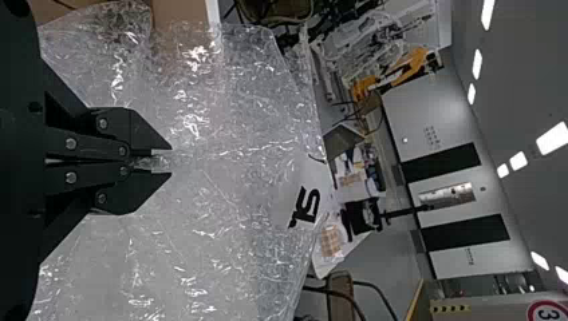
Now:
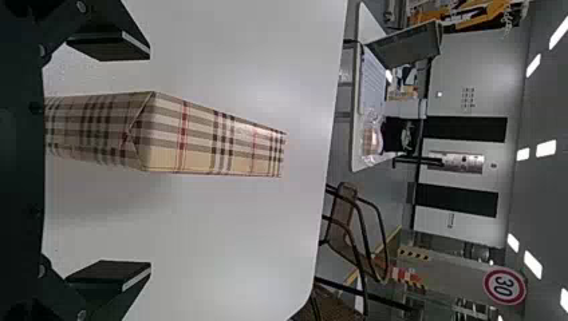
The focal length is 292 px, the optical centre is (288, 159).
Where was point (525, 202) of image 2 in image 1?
[528, 216]
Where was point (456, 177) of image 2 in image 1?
[453, 211]
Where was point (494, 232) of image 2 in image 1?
[517, 254]
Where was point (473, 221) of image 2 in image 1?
[491, 250]
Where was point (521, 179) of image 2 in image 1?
[514, 195]
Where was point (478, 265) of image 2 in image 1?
[519, 298]
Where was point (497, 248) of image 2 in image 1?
[529, 270]
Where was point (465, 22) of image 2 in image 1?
[397, 79]
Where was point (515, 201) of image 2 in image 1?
[519, 217]
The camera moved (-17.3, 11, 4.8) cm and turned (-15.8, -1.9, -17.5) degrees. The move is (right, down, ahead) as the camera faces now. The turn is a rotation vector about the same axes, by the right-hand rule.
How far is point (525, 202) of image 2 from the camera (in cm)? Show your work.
Same point in image 1: (528, 216)
Lens distortion: small
Corrected for the turn = (528, 216) rotated by (15.8, 1.9, 17.5) degrees = (516, 206)
Parallax in x = 516 - 525 = -9 px, too small to triangulate
Depth by eye ~ 690.4 cm
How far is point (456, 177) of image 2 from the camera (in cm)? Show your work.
Same point in image 1: (453, 211)
Lens distortion: small
Corrected for the turn = (453, 211) rotated by (15.8, 1.9, 17.5) degrees = (449, 179)
Parallax in x = 449 - 456 = -7 px, too small to triangulate
Depth by eye ~ 927.8 cm
